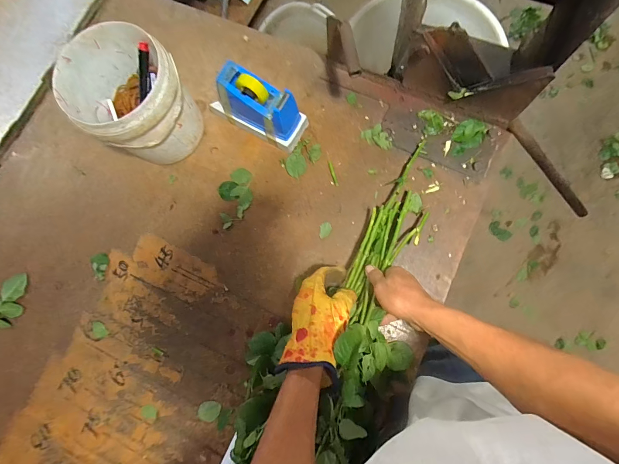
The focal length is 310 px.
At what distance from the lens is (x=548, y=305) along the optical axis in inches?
46.91

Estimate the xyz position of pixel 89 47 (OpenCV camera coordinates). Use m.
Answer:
(-0.339, -0.284, 0.484)

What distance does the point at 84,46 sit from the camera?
1.563 ft

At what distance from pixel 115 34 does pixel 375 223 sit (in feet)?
1.67

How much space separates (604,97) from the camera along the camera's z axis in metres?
1.25

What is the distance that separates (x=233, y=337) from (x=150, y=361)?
152mm

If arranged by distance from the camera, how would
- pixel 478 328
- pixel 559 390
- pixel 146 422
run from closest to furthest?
pixel 559 390
pixel 478 328
pixel 146 422

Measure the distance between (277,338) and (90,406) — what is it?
1.109ft

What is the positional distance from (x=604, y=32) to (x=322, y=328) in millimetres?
1729

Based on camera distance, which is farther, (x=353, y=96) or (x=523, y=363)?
(x=353, y=96)

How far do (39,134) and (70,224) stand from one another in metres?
0.20

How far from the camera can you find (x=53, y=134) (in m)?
0.62

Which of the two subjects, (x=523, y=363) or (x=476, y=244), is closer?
(x=523, y=363)

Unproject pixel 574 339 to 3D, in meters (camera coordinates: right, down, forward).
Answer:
(0.982, 0.397, 1.165)

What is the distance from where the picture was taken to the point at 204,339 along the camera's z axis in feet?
1.81

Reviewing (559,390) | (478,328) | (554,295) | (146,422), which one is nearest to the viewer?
(559,390)

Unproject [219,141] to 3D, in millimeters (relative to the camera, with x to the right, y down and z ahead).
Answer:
(-174, -175, 609)

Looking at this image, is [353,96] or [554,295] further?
[554,295]

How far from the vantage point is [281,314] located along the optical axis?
1.827ft

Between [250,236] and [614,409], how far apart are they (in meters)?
0.50

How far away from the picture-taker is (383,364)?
0.48 m

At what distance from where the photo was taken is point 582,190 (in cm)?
123.4

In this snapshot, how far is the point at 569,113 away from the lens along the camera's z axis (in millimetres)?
1277
